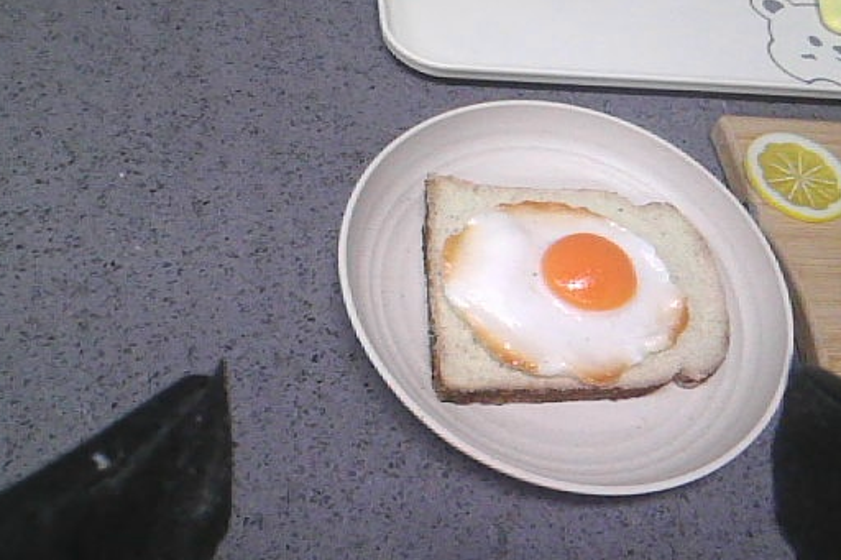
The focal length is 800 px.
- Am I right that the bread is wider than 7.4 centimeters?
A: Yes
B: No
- A
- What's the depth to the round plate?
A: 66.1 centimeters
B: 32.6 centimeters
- B
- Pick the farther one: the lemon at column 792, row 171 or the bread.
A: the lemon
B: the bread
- A
